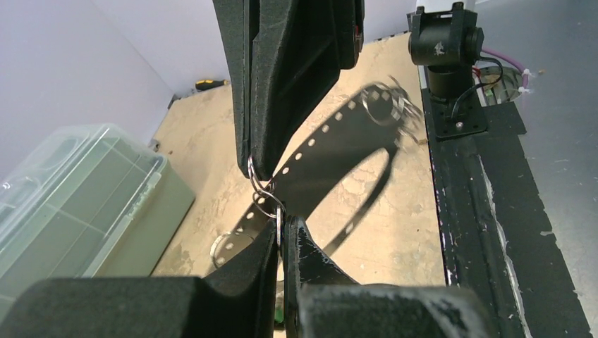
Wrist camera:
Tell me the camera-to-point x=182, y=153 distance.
733 mm
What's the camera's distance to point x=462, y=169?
412 mm
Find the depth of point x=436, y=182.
417 mm
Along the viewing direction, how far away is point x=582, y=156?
355 mm
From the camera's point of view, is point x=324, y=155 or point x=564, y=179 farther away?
point x=324, y=155
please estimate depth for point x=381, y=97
569 mm
